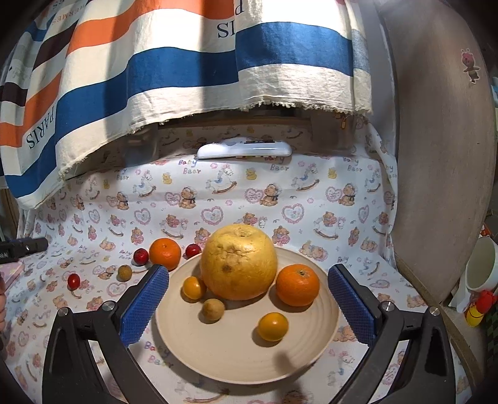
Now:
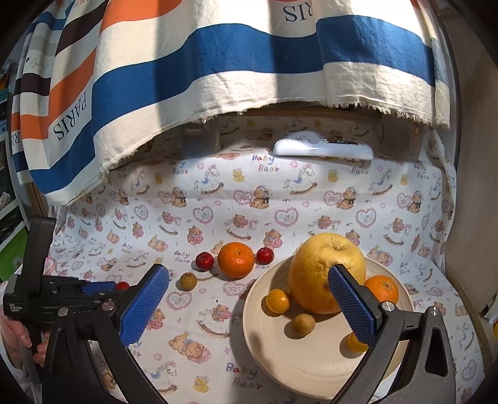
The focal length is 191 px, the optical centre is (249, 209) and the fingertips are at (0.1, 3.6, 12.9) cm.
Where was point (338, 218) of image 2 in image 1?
[263, 215]
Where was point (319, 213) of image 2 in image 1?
[243, 211]
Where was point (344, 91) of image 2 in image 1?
[250, 93]
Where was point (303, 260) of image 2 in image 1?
[207, 246]
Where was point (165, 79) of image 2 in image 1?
[112, 97]
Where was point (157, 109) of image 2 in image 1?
[105, 123]
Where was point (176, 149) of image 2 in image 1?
[122, 159]
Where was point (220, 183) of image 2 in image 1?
[153, 186]
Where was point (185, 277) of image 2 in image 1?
[121, 269]
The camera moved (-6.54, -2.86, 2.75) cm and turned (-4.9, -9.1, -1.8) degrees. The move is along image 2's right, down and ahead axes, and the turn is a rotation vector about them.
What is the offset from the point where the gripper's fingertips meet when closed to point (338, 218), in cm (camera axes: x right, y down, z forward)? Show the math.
In image 1: (263, 215)
Lens distortion: too large to triangulate
Estimated depth ≈ 27.1 cm
Right of the camera ≈ 13.7 cm
Down from the camera ≈ 1.4 cm
From the fingertips = (right, down, depth) − fingertips = (13.7, 1.4, 27.1) − (0.1, 3.6, 12.9) = (13.6, -2.2, 14.2) cm
Between the fingers? no
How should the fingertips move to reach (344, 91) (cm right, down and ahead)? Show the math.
In image 1: (250, 93)
Lens distortion: too large to triangulate
Estimated depth ≈ 15.8 cm
Right of the camera ≈ 10.3 cm
Down from the camera ≈ -12.8 cm
From the fingertips = (right, down, depth) − fingertips = (10.3, -12.8, 15.8) − (0.1, 3.6, 12.9) = (10.2, -16.4, 2.9) cm
Between the fingers? no
